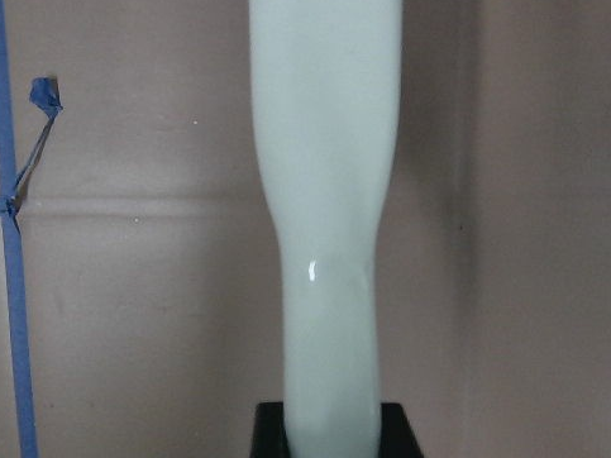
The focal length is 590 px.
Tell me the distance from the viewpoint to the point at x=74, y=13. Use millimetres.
298

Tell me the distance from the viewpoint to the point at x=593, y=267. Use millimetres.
311

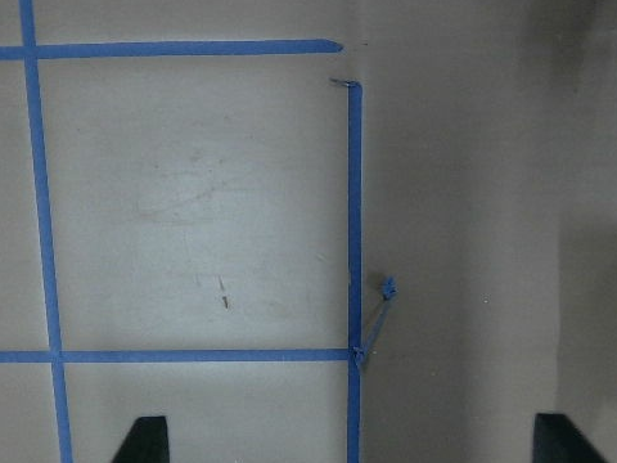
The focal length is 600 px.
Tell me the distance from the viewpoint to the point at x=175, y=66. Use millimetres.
438

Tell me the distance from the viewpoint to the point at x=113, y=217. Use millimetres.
462

